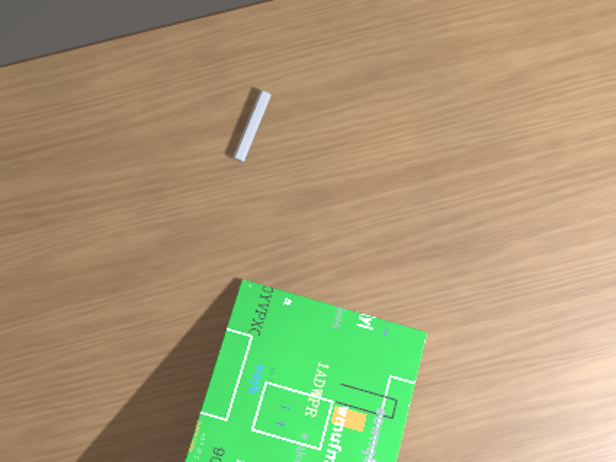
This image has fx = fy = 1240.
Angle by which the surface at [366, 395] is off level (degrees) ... 21
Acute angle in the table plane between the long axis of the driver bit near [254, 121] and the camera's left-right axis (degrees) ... 68
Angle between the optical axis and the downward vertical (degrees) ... 7
